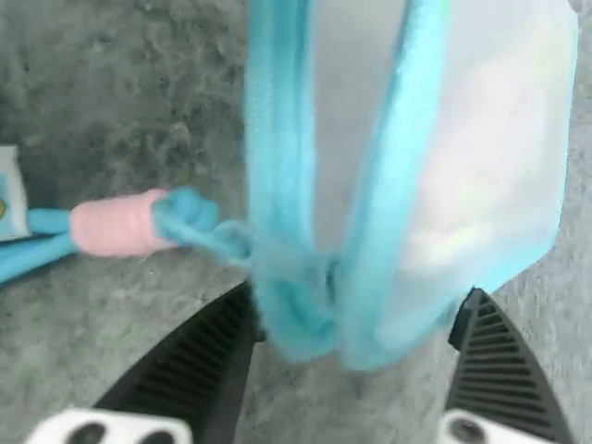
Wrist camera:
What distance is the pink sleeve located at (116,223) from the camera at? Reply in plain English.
The camera is 119 mm from the pink sleeve located at (116,223).
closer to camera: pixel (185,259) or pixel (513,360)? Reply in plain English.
Pixel (513,360) is the nearer one.
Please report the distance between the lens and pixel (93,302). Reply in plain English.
135 mm.
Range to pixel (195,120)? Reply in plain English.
150 mm or so.
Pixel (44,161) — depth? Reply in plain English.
129 mm from the camera.
